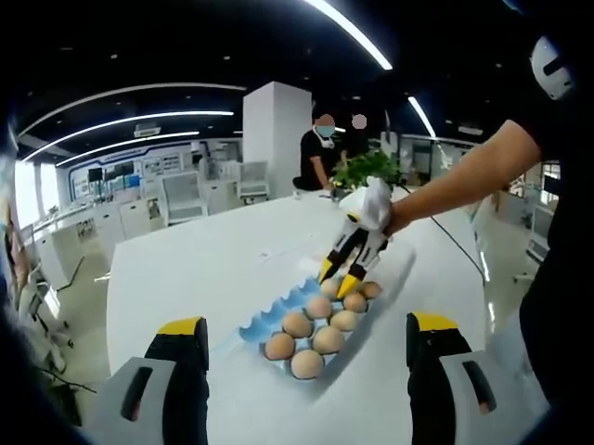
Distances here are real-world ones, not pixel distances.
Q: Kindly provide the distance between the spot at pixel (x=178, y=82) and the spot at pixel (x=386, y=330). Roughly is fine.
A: Roughly 434 cm.
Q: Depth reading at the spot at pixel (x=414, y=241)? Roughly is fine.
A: Roughly 62 cm.
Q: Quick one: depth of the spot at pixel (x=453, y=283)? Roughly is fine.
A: Roughly 38 cm.
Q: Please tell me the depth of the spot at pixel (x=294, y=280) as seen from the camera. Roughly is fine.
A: Roughly 44 cm.
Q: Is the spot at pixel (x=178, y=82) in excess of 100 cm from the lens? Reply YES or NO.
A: YES.
